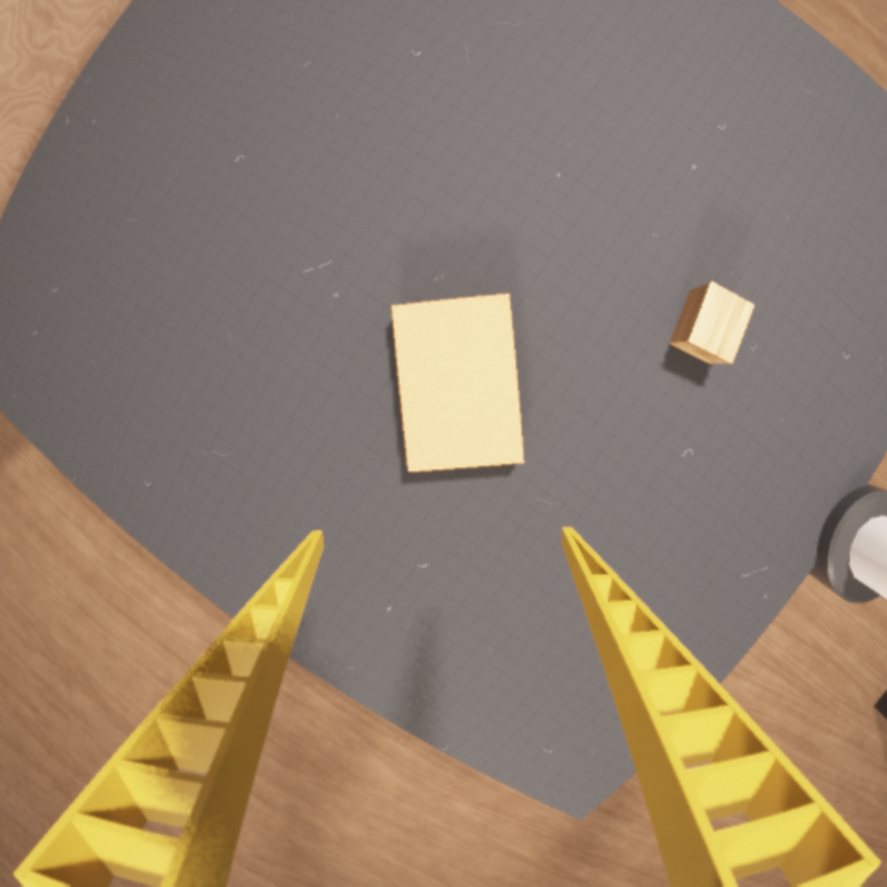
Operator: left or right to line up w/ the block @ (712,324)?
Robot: Right
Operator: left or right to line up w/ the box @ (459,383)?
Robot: Right
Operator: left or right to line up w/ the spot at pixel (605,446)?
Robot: Right
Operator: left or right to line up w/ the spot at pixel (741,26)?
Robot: Right
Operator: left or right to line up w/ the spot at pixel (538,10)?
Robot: Right
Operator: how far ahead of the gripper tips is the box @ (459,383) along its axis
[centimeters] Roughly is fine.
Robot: 19 cm
